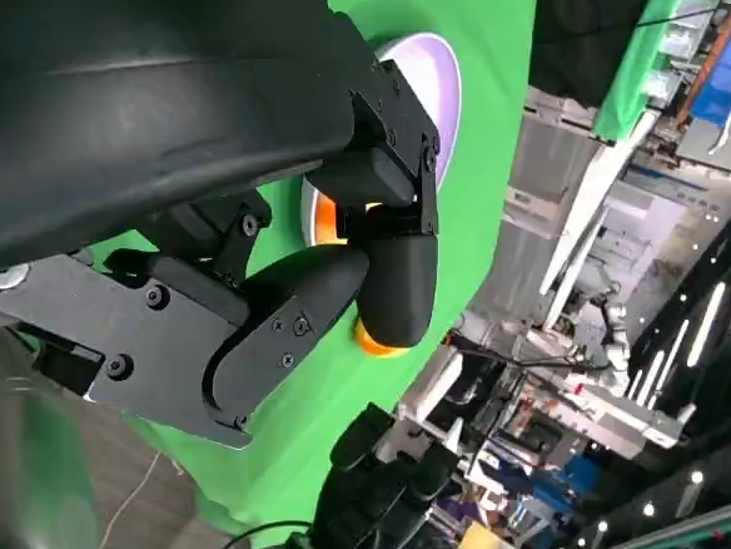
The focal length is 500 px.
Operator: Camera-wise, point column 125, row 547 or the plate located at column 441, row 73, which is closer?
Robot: The plate located at column 441, row 73
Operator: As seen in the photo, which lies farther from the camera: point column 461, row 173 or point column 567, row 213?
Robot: Point column 567, row 213
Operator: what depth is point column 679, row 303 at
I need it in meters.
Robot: 4.29 m
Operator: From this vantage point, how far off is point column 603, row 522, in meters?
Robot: 4.49 m
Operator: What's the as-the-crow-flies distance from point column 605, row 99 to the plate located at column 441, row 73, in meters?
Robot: 0.85 m
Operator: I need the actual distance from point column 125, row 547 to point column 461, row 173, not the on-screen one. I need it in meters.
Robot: 1.53 m
